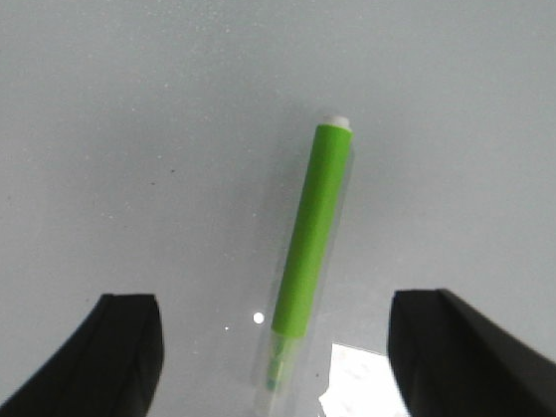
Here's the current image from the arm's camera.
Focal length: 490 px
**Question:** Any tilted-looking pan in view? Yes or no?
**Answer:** no

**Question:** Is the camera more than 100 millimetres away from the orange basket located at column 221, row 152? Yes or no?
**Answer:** This photo doesn't show any orange basket.

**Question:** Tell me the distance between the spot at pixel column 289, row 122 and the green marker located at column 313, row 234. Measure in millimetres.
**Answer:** 53 millimetres

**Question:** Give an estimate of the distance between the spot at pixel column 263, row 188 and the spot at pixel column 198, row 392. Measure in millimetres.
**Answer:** 97 millimetres

